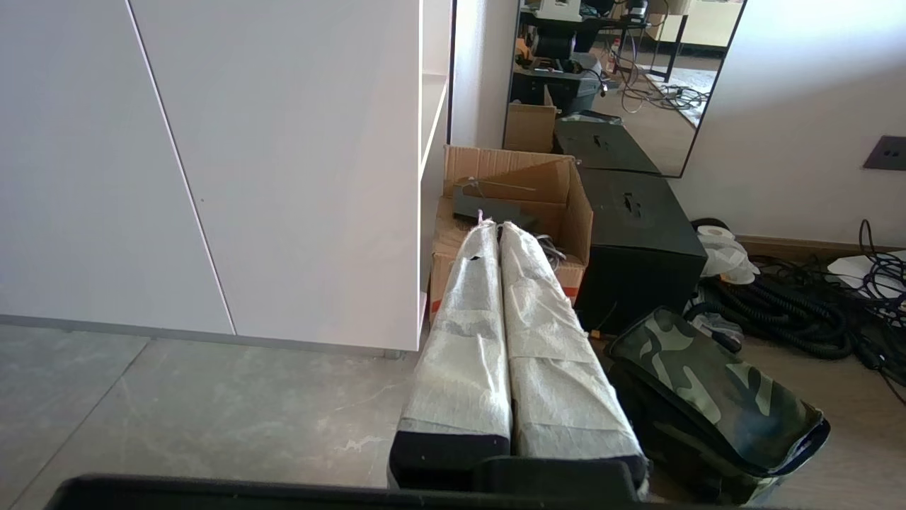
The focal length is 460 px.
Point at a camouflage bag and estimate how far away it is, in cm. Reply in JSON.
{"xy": [727, 431], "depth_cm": 70.7}
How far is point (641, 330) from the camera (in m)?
0.86
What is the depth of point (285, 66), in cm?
55.9
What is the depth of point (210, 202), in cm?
68.9
